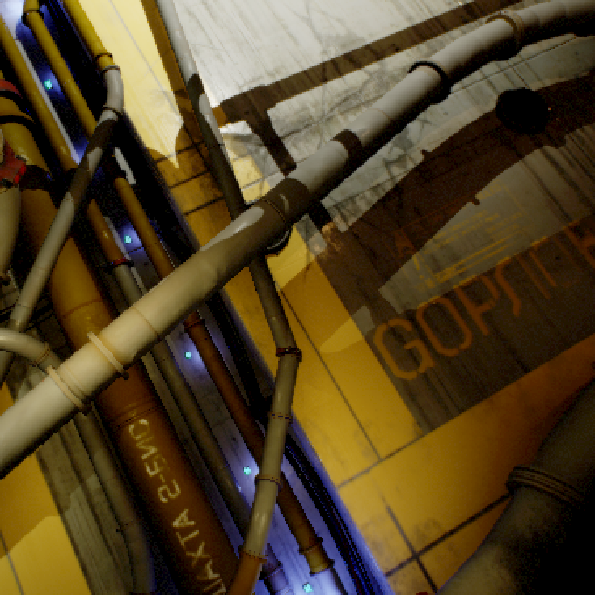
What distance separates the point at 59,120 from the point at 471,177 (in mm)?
6377

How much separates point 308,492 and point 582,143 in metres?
6.77

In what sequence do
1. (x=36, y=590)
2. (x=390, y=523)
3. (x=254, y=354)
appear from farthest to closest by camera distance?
1. (x=254, y=354)
2. (x=390, y=523)
3. (x=36, y=590)

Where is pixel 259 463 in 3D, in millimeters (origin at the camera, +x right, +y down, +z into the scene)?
(-498, 2015, 6394)

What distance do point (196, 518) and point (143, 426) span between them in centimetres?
118

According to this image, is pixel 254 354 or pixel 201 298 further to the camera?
pixel 254 354

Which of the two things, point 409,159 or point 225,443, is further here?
point 409,159

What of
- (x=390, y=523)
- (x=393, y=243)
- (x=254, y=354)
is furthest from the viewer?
(x=393, y=243)

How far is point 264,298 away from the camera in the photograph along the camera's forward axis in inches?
257

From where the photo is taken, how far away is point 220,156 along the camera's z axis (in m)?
6.91

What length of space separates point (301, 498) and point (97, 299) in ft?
11.9

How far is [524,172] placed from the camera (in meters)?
8.37

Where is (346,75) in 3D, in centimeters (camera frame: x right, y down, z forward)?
(74, -353, 830)

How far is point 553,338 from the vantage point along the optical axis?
7623mm

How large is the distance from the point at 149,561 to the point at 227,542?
90 centimetres

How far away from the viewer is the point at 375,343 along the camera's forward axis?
23.2ft

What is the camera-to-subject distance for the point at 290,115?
25.9 feet

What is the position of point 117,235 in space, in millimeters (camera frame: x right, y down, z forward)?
(-2648, -914, 7228)

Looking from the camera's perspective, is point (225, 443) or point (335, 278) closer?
point (225, 443)

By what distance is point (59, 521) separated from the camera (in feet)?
18.5

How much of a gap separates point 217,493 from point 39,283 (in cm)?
345

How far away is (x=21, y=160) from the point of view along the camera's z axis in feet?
16.5

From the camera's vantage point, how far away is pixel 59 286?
243 inches
